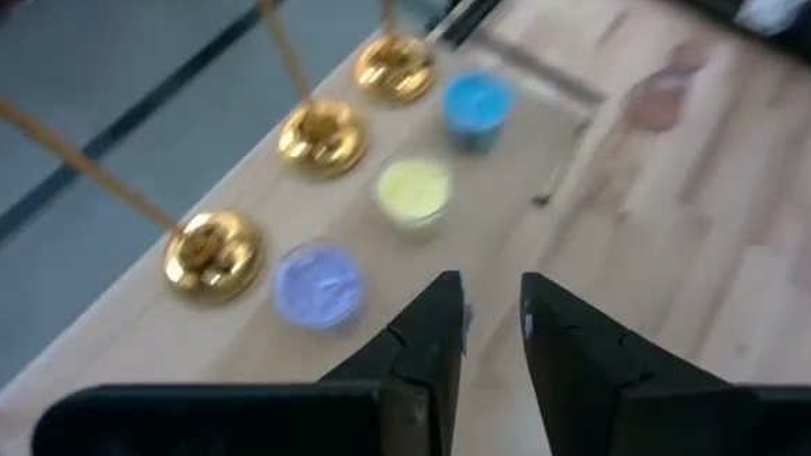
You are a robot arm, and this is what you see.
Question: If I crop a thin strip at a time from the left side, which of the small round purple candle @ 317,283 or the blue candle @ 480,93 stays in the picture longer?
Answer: the blue candle

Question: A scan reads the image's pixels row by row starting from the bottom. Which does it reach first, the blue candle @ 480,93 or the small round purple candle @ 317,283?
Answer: the small round purple candle

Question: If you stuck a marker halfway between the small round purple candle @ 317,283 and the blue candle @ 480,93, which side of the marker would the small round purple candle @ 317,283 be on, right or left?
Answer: left

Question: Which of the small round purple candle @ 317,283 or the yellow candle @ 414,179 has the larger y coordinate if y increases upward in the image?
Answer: the yellow candle

